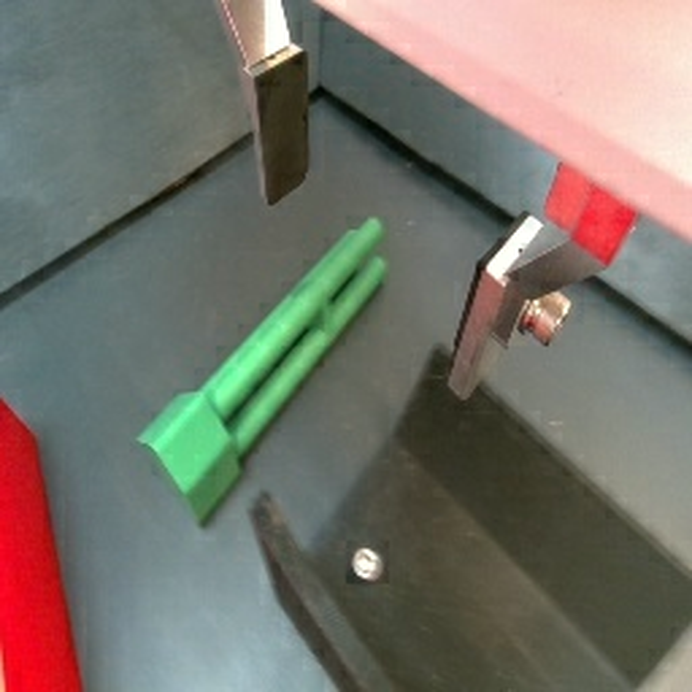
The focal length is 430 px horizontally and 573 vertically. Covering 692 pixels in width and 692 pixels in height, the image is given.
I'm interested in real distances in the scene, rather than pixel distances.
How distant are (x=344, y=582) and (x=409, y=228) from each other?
18.1 cm

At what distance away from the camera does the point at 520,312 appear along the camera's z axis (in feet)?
0.332

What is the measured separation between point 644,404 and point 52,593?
0.289 meters

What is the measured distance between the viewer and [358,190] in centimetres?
30.5

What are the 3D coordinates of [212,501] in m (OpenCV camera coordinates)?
(-0.056, 0.051, 0.187)

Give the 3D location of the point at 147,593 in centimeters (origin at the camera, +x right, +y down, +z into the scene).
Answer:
(-8.1, 7.8, 17.8)

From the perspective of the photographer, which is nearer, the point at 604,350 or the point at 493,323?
the point at 493,323

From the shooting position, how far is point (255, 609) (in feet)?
0.577

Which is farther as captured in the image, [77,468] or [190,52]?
[190,52]

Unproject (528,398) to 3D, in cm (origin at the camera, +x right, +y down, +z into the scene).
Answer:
(10.2, 2.0, 22.5)

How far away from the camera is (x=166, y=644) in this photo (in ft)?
0.555

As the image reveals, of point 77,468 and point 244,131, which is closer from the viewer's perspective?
point 77,468

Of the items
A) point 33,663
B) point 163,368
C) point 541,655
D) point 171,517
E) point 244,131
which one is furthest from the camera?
point 244,131

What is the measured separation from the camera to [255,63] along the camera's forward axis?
0.133 meters

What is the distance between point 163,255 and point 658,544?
0.277 m

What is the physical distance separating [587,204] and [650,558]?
125mm

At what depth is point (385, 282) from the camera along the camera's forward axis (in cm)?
26.4

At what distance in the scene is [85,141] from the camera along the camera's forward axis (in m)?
0.264

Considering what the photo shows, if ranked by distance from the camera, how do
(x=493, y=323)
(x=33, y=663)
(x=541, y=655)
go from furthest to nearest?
(x=541, y=655) → (x=33, y=663) → (x=493, y=323)

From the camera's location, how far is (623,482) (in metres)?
0.204

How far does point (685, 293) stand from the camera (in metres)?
0.234

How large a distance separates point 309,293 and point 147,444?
0.091m

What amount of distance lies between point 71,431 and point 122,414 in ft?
0.082
